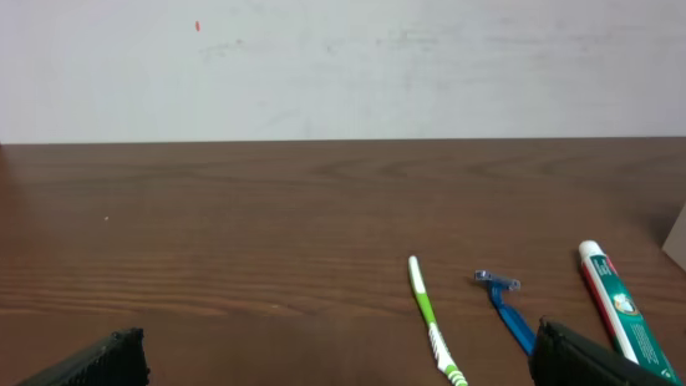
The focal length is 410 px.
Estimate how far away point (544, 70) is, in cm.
55.4
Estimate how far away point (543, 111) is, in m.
0.59
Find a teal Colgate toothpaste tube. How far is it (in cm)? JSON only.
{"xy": [635, 343], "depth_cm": 27.2}
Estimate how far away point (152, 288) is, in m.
0.35
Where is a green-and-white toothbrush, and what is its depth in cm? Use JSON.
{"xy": [422, 299], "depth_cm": 32.0}
